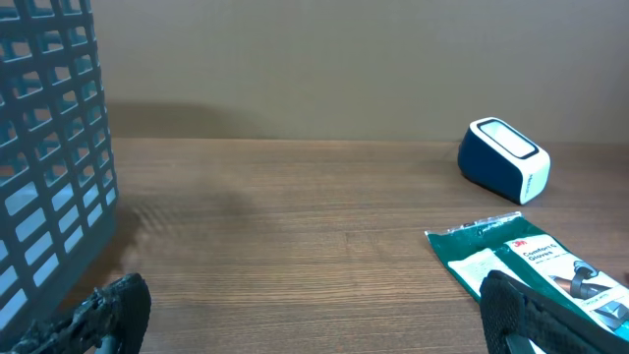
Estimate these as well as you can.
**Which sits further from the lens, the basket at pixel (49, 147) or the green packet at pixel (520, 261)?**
the green packet

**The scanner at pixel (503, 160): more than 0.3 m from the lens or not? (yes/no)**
yes

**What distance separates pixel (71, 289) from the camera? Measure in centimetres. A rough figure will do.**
30 cm

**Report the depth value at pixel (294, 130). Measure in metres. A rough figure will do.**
0.62 m

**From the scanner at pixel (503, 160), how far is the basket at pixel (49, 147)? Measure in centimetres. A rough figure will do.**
52 cm

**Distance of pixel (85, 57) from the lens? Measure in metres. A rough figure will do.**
0.29 m

